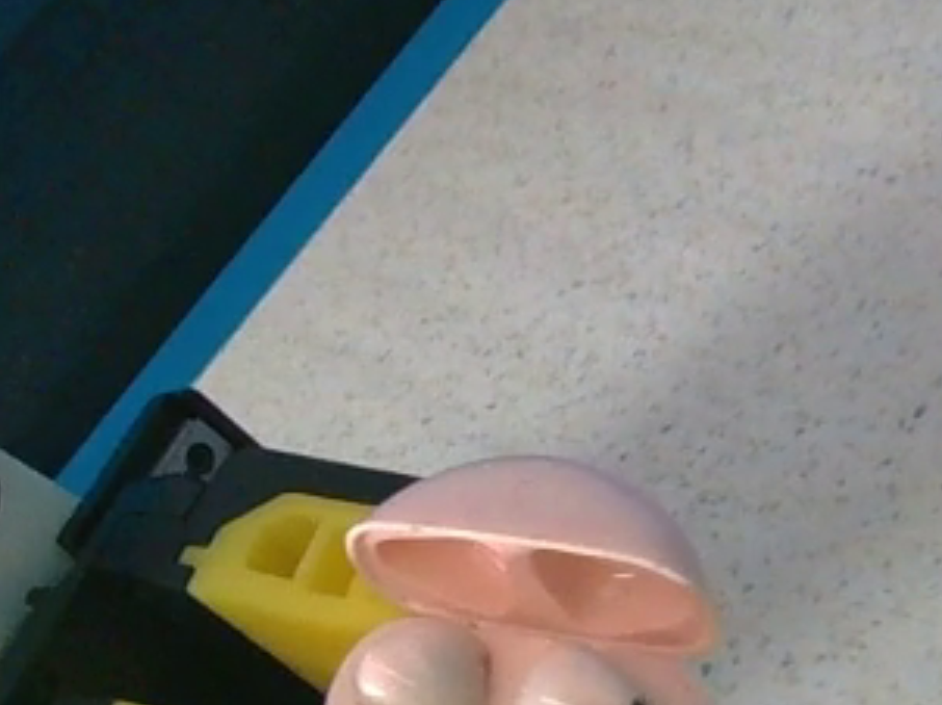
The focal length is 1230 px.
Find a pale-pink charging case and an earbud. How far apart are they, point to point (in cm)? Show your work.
Pale-pink charging case: at (541, 553), depth ≈ 14.2 cm
Earbud: at (416, 678), depth ≈ 14.2 cm
Gap across the image ≈ 2.0 cm
Depth gap = 14.2 − 14.2 = 0.0 cm
Distance = √(gap across the image² + depth gap²) = √(2.0² + 0.0²) = 2.0 cm
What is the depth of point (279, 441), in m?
0.584
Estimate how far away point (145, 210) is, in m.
0.711
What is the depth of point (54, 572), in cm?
20.5
